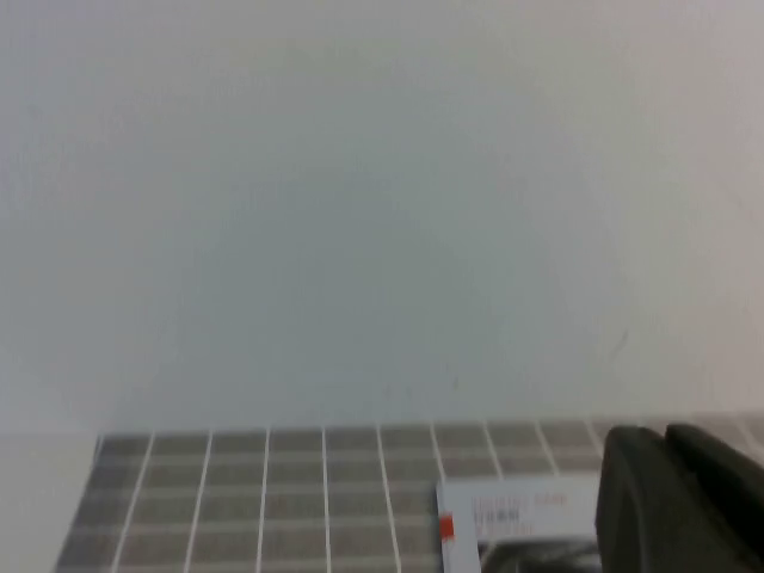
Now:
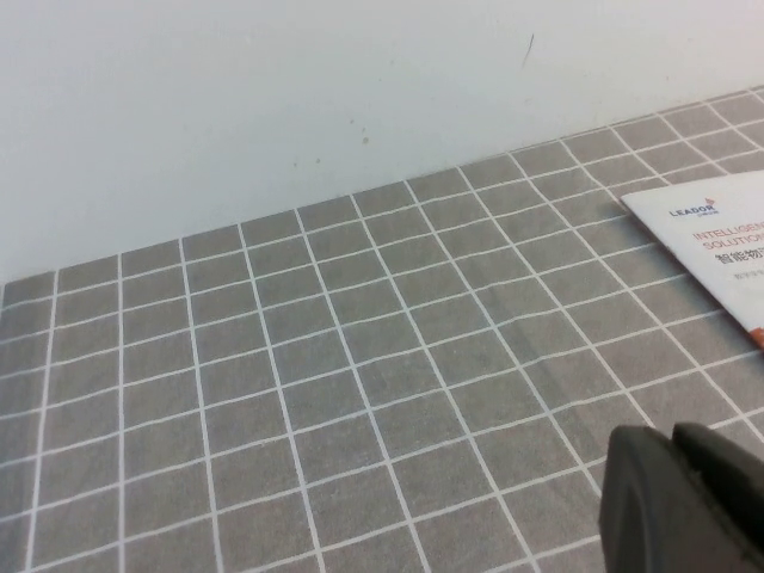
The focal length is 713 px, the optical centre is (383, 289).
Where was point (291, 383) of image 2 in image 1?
out of view
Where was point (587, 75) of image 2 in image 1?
[672, 371]
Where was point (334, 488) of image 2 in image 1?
out of view
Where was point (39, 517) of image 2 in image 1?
out of view
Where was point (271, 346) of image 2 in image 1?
out of view
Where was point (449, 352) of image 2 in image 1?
out of view
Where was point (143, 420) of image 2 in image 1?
out of view
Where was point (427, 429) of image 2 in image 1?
out of view
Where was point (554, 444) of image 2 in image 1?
out of view
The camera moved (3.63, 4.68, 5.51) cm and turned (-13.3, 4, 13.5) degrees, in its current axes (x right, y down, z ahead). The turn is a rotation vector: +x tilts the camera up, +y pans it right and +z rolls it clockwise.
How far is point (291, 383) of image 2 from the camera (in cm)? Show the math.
Match in image 1: out of view, so can't triangulate
Depth by eye ≈ 46.7 cm
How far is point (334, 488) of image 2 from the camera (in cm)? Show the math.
Match in image 1: out of view, so can't triangulate
Depth by eye ≈ 40.0 cm
